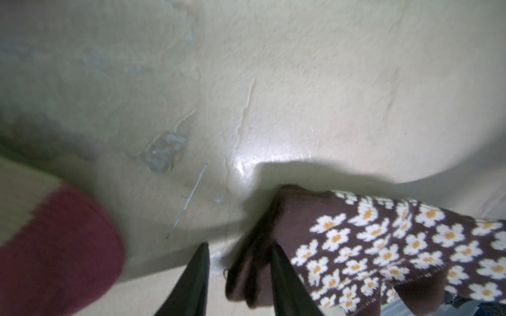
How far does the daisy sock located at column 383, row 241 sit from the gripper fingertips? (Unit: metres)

0.100 metres

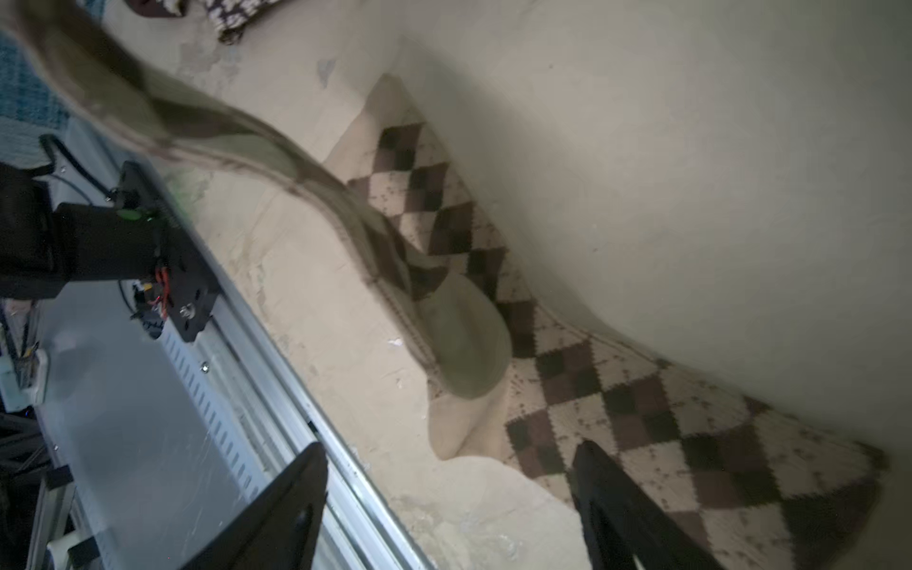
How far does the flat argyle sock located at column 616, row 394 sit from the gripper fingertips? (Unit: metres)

0.083 metres

